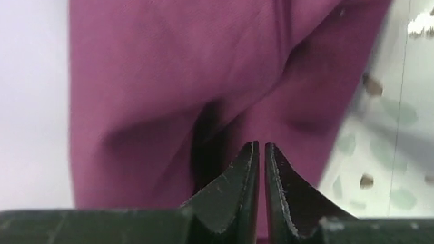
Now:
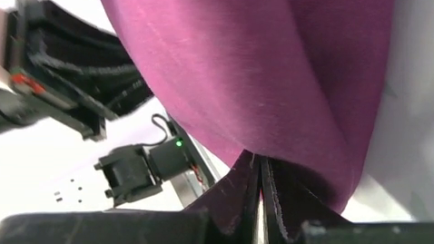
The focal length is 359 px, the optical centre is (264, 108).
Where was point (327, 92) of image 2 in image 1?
moved
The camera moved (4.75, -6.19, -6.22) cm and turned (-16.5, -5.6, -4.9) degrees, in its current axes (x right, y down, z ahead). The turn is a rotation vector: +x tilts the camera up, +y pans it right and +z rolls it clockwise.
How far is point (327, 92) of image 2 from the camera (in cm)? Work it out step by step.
Same point in image 1: it moved, so can't triangulate
Depth by eye ≈ 11.0 cm
